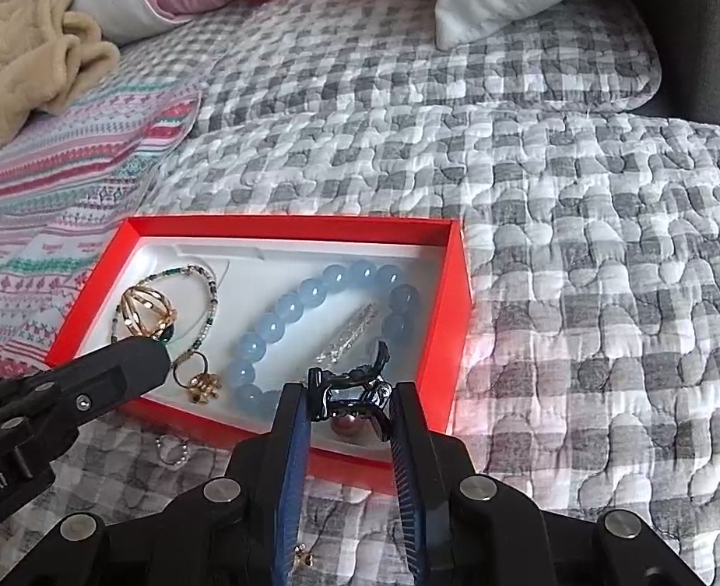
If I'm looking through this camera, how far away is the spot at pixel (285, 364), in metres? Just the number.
0.183
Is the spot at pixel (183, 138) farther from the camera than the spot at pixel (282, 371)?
yes
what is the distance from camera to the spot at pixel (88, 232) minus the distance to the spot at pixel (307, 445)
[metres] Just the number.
0.332
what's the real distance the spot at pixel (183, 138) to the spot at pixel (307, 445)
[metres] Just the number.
0.418
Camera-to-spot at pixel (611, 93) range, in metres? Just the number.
0.297
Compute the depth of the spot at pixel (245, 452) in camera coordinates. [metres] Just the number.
0.093
